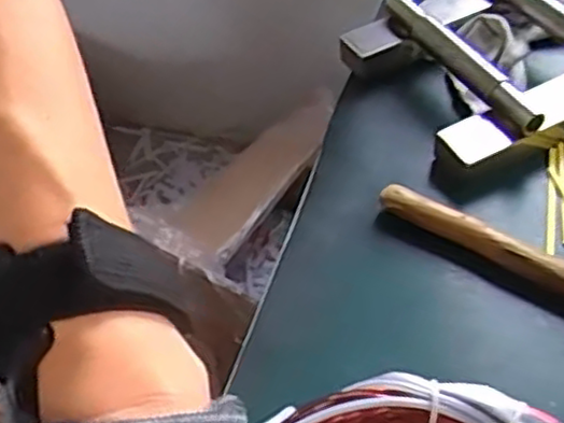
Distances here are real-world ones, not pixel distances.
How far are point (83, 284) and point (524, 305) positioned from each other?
0.343m

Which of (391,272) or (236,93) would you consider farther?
(236,93)

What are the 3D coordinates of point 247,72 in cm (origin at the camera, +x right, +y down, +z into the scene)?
(-8.0, -31.7, 170.4)

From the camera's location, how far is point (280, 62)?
164.0 cm

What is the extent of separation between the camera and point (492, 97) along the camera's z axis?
542 millimetres

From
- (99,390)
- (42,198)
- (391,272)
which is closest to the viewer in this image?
(99,390)

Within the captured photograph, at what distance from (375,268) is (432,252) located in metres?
0.040

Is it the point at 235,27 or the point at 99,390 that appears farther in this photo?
the point at 235,27

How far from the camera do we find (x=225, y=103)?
1.750 m

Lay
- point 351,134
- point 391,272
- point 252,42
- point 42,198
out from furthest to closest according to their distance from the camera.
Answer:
1. point 252,42
2. point 351,134
3. point 391,272
4. point 42,198

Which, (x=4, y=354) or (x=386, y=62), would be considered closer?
(x=4, y=354)

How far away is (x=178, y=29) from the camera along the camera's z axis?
1.769 m

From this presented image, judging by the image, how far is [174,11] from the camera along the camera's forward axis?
173.5 cm

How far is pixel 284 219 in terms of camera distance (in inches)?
49.17

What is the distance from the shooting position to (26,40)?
0.223 m

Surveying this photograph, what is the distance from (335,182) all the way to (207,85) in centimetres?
125.9

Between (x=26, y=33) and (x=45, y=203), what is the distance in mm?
58

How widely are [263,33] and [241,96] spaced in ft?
0.527

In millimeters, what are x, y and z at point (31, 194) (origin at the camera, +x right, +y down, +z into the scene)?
(-66, -5, 201)

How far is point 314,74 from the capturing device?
1604 mm

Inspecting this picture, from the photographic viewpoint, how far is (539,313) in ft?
1.501

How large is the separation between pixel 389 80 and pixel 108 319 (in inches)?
18.58

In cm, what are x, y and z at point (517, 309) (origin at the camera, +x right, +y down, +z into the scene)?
(14.6, 6.1, 46.3)
